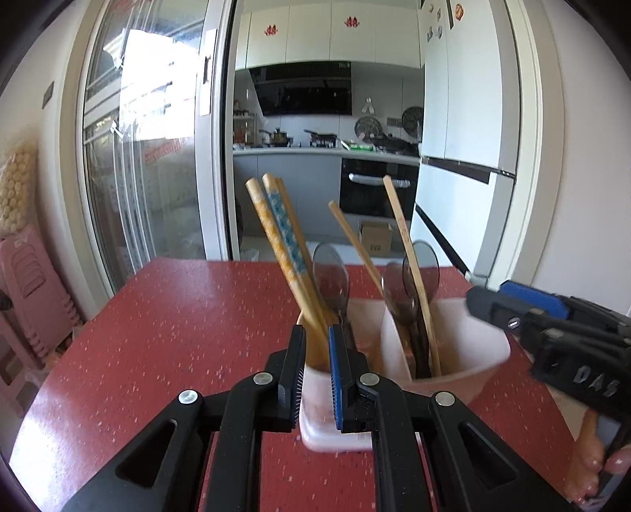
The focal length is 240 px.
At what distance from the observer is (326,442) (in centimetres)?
17.6

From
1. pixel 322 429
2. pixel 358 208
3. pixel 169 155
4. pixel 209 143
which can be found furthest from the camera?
pixel 358 208

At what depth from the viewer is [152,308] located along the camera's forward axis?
35.7 centimetres

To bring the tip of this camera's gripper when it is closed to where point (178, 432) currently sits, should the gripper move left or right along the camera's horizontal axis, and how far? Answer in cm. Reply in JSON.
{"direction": "left", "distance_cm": 4.0}

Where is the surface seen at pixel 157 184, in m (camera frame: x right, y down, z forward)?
(-0.472, -0.250, 0.570)

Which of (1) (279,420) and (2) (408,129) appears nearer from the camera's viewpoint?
(1) (279,420)

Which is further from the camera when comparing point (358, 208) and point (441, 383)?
point (358, 208)

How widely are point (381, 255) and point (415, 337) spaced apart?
171.0 centimetres

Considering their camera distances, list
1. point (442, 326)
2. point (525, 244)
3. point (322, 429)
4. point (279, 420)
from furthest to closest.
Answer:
point (525, 244) → point (442, 326) → point (322, 429) → point (279, 420)

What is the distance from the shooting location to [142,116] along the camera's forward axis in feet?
1.375

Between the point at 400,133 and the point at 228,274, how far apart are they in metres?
2.168

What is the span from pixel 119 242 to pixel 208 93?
26.61 inches

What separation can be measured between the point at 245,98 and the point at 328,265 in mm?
2617

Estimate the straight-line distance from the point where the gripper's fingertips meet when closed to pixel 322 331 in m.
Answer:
0.037

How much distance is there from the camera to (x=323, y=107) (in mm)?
1907

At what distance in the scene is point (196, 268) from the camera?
0.490 meters

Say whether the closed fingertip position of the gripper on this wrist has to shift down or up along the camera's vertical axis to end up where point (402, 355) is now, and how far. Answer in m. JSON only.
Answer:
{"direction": "down", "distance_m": 0.023}

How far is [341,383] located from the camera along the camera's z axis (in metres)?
0.079

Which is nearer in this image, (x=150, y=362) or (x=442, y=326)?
(x=442, y=326)

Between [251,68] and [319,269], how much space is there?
2.314 m

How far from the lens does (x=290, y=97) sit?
73.68 inches

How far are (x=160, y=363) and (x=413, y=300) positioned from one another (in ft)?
1.026

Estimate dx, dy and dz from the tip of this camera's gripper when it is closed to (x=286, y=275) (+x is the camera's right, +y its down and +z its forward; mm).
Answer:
(-21, -31, 34)

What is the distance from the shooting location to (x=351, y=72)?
161.2 centimetres

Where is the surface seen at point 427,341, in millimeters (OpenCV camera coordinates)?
(89, 59, 179)

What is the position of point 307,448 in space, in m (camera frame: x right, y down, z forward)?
(-0.011, 0.172, 0.187)

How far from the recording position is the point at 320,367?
167 mm
